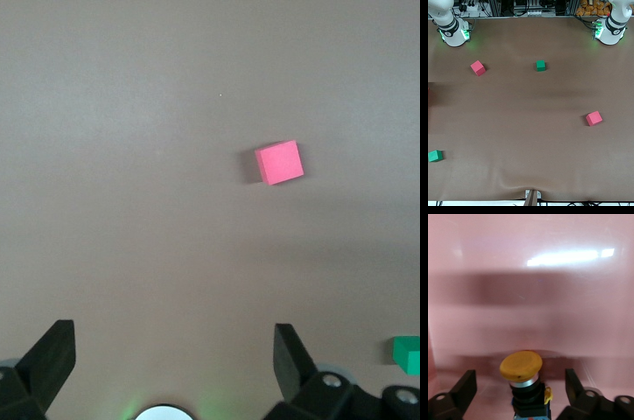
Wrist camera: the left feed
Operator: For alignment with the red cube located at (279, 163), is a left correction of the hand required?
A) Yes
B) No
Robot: B
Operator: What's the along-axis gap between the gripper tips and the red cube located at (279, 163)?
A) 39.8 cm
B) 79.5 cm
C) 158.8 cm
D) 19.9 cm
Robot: A
